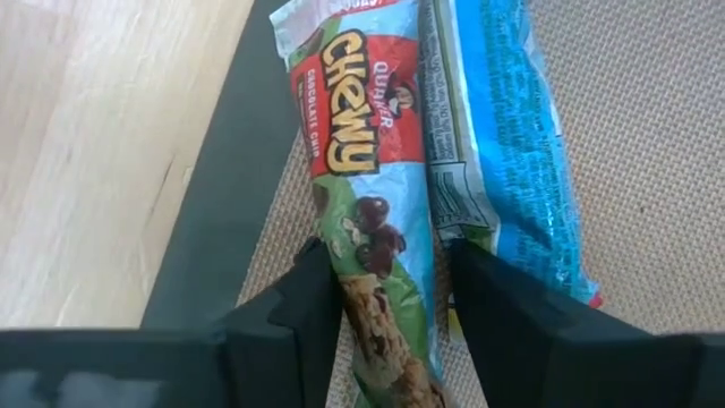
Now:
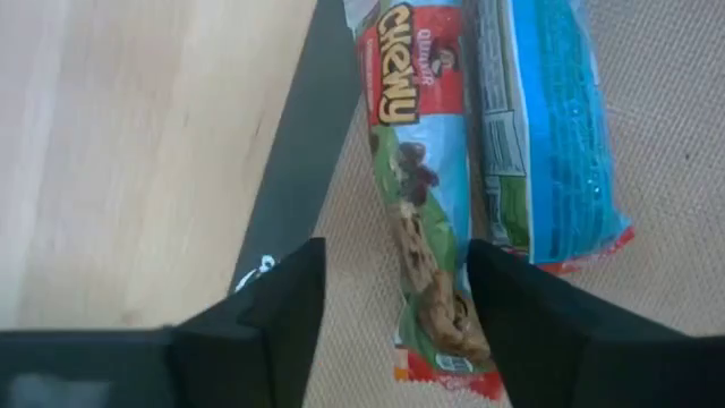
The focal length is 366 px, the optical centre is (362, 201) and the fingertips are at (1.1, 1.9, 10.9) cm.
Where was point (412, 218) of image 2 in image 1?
[375, 293]
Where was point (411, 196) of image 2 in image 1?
[373, 265]
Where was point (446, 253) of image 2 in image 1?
[419, 335]
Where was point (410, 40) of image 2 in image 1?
[365, 73]
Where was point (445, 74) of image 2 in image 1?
[405, 115]
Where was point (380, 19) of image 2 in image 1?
[324, 47]
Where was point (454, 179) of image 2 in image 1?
[420, 241]
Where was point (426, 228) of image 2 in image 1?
[393, 304]
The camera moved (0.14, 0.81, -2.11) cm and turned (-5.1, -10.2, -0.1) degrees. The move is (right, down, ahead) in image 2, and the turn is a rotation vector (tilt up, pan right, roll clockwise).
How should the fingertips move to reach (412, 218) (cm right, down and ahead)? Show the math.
Same point in image 1: (375, 293)
Lens distortion: small
Corrected for the turn = (375, 293) rotated by (5.1, 10.2, 0.1) degrees = (440, 261)
Parallax in y = 261 − 218 = 43 px
Pixels from centre = 261 − 201 = 60 px
Depth = (focal length × move down − pixels from centre × move ahead) / parallax = (366 × 0.81 − 60 × (-2.11)) / 43 = (296.46 − (-126.6)) / 43 = 423.06 / 43 = 9.8 cm
Right of the camera = (x − centre x) × depth / focal length = (412 − 362) × 9.8 / 366 = 1.3 cm
Down from the camera = (y − centre y) × depth / focal length = (218 − 201) × 9.8 / 366 = 0.5 cm
Offset = (right, down, depth) − fingertips = (1.3, 0.5, 9.8) − (1.1, 1.9, 10.9) = (0.2, -1.4, -1.1) cm
If I closed now, would that point be between the fingertips? maybe
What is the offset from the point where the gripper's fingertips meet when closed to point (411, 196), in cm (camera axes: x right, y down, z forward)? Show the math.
Same point in image 1: (373, 265)
Lens distortion: small
Corrected for the turn = (373, 265) rotated by (5.1, 10.2, 0.1) degrees = (439, 233)
Parallax in y = 233 − 196 = 37 px
Pixels from centre = 233 − 201 = 32 px
Depth = (focal length × move down − pixels from centre × move ahead) / parallax = (366 × 0.81 − 32 × (-2.11)) / 37 = (296.46 − (-67.52)) / 37 = 363.98 / 37 = 9.8 cm
Right of the camera = (x − centre x) × depth / focal length = (411 − 362) × 9.8 / 366 = 1.3 cm
Down from the camera = (y − centre y) × depth / focal length = (196 − 201) × 9.8 / 366 = -0.1 cm
Offset = (right, down, depth) − fingertips = (1.3, -0.1, 9.8) − (1.1, 1.9, 10.9) = (0.2, -2.0, -1.1) cm
If I closed now, would that point be between the fingertips? no
